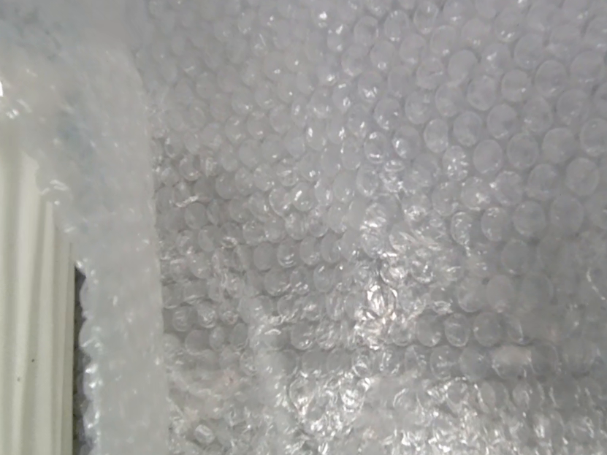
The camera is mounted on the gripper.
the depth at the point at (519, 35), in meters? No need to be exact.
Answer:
~0.14 meters
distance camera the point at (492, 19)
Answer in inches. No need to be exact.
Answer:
~6 inches
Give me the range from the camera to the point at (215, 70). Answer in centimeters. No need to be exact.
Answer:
~20 centimeters
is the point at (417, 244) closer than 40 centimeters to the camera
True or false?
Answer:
true
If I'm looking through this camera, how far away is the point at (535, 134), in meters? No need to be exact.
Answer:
~0.13 meters
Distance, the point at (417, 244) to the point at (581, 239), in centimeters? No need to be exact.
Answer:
~5 centimeters
